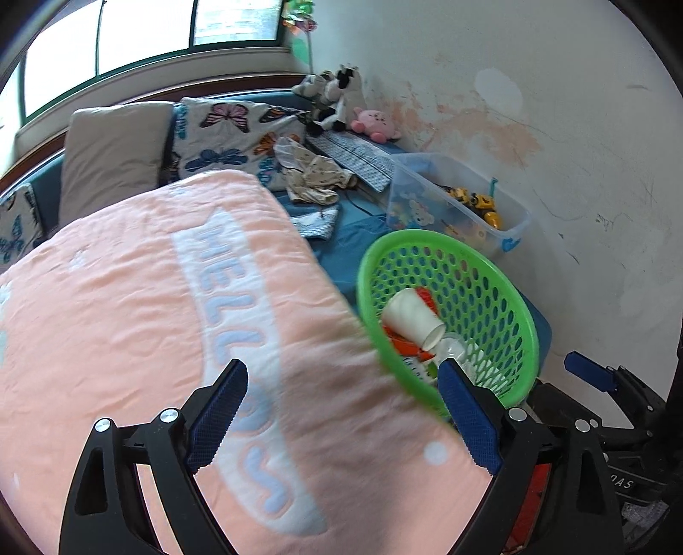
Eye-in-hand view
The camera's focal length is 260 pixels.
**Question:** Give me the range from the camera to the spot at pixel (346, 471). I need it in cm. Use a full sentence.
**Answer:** The spot at pixel (346, 471) appears at a camera distance of 17.1cm.

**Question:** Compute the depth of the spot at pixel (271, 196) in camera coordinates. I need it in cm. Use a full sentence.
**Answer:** Seen from the camera, the spot at pixel (271, 196) lies at a depth of 41.9cm.

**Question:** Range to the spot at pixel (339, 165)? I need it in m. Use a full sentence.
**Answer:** In camera coordinates, the spot at pixel (339, 165) has a depth of 1.035m.

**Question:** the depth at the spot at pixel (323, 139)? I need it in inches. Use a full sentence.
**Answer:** From the lens, the spot at pixel (323, 139) is about 42.3in away.

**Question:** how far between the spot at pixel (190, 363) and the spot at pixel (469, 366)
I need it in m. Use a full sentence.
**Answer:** The estimated distance from the spot at pixel (469, 366) to the spot at pixel (190, 363) is 0.407m.

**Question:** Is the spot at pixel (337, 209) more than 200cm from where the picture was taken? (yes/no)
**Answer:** no

